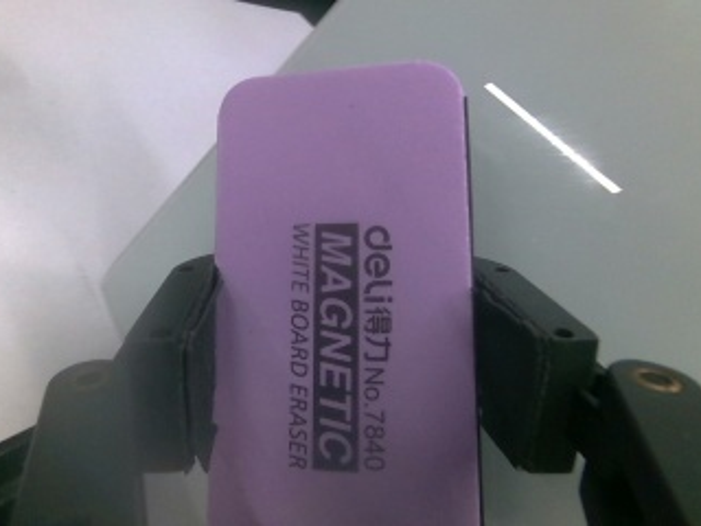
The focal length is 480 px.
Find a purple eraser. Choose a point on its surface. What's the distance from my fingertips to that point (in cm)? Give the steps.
Where the fingertips would meet: pixel (332, 290), depth ≈ 11.2 cm
Purple eraser: pixel (345, 450), depth ≈ 7.6 cm
Ahead = object depth − fingertip depth = 7.6 − 11.2 = -3.6 cm
Right of the fingertips ≈ -0.1 cm
Down from the fingertips ≈ 2.3 cm
Straight-line distance = √(ahead² + right² + down²) = √((-3.6)² + (-0.1)² + 2.3²) = 4.3 cm
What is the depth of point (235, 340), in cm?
8.3
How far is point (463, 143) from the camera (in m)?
0.082
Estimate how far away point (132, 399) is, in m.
0.062
